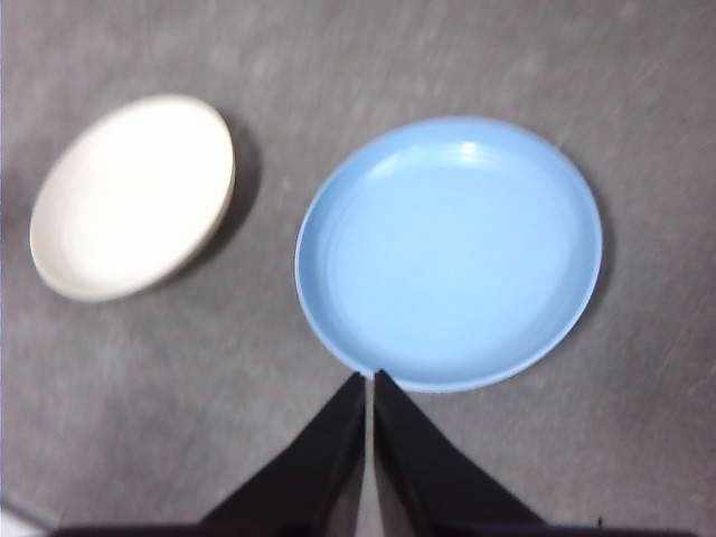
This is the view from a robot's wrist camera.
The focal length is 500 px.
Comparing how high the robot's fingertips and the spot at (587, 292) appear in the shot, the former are lower.
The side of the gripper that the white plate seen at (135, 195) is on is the left.
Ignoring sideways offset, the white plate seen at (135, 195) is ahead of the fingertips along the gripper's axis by 13.4 inches.
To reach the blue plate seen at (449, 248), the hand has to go right.
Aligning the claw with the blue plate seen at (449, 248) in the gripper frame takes 2.2 inches right and 1.7 inches down.
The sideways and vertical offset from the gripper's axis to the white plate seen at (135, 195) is 8.1 inches left and 1.3 inches down.
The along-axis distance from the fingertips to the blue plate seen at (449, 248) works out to 9.0 inches.
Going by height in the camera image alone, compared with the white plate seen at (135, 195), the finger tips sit lower.
